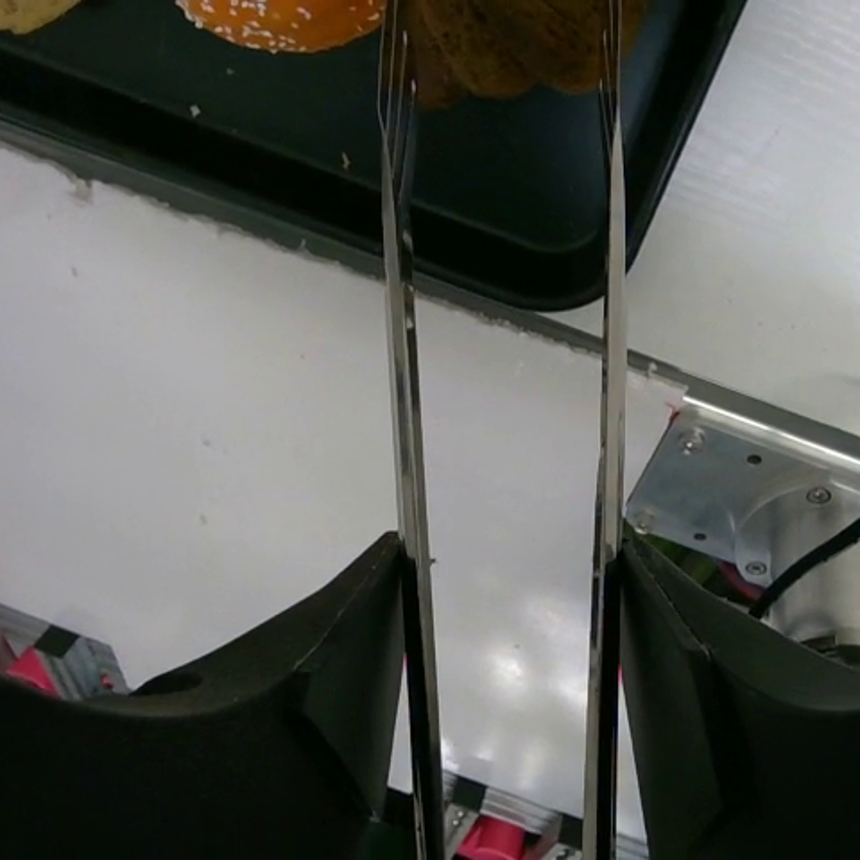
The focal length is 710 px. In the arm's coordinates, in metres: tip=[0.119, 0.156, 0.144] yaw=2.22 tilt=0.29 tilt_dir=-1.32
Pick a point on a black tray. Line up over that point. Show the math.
Black tray: pixel (126, 94)
Spot straight below the gripper: (618, 238)
Gap right in the image ~ -0.207 m
Gap up in the image ~ 0.029 m
Image right, in the arm's axes = (cos(yaw), sin(yaw)) = (cos(2.22), sin(2.22)) = (-0.605, 0.797)
Image up, in the arm's axes = (-sin(yaw), cos(yaw)) = (-0.797, -0.605)
Move = gap right * image right + gap up * image up = -0.207 * (-0.605, 0.797) + 0.029 * (-0.797, -0.605) = (0.102, -0.183) m
Target = tip + move = (0.119, 0.156) + (0.102, -0.183) = (0.221, -0.027) m
Distance to move = sqrt(0.102**2 + (-0.183)**2) = 0.210 m
Lined up already (within 0.02 m)? 0.210 >= 0.02, so no
